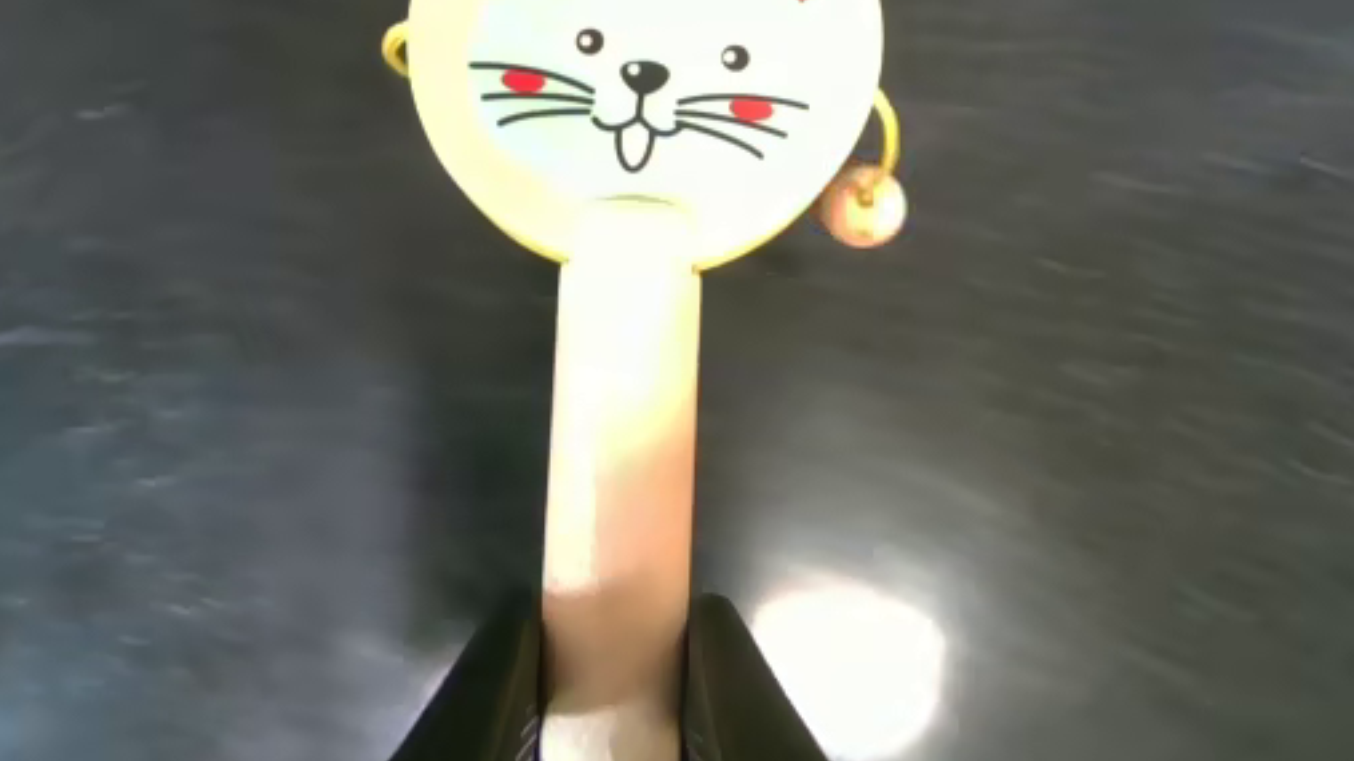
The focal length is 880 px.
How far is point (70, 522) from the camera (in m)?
0.156
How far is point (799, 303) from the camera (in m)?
0.160
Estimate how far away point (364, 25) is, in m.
0.161
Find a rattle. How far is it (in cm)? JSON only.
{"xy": [636, 41], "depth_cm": 8.3}
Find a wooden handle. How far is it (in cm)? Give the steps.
Pixel: (620, 487)
Opposite edges: (550, 502), (691, 507)
Size in the image = √((691 − 550)² + (507 − 502)²) = 141 px
Real size ≈ 1.5 cm
Distance from the camera = focal length × real size ÷ size in the image = 880 × 1.5 ÷ 141 = 9.4 cm
